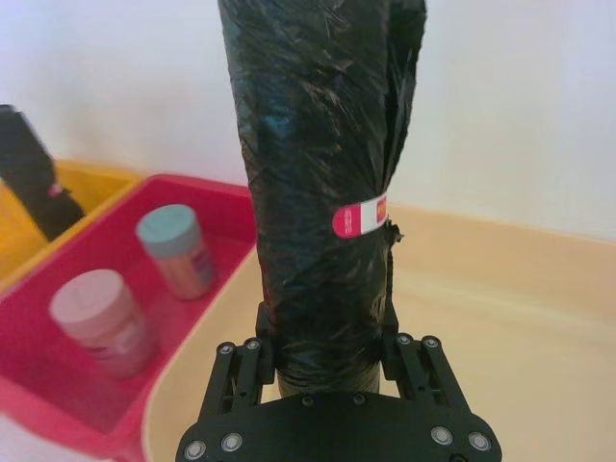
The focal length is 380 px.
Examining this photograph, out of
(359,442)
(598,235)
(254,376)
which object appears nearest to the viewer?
(359,442)

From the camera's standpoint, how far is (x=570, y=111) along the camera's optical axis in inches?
9.14

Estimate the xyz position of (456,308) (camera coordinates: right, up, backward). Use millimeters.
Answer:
(129, -68, -330)

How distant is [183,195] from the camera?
1.379 ft

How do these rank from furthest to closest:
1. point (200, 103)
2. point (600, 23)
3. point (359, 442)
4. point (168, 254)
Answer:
1. point (200, 103)
2. point (168, 254)
3. point (600, 23)
4. point (359, 442)

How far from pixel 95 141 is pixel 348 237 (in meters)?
0.498

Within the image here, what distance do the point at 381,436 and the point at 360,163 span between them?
7.4cm

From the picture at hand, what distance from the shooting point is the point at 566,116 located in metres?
0.235

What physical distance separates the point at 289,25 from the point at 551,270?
29.7 centimetres

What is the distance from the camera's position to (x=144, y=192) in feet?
1.368

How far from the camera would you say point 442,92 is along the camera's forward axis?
0.263 meters

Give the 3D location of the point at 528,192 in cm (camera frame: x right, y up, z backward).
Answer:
(16.2, 2.8, -27.7)

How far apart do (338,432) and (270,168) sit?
0.075 metres

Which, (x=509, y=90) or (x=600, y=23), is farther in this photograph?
(x=509, y=90)

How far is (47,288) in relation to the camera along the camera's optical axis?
331mm

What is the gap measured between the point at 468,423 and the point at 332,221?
0.068 meters

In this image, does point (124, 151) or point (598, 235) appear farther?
point (124, 151)

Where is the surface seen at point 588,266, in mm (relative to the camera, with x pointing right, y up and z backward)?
(208, -26, -279)

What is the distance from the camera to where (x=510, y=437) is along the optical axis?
0.249 m

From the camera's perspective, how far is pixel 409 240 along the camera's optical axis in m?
0.335

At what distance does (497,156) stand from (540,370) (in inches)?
6.44

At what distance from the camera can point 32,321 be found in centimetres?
32.4

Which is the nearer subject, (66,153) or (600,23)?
(600,23)
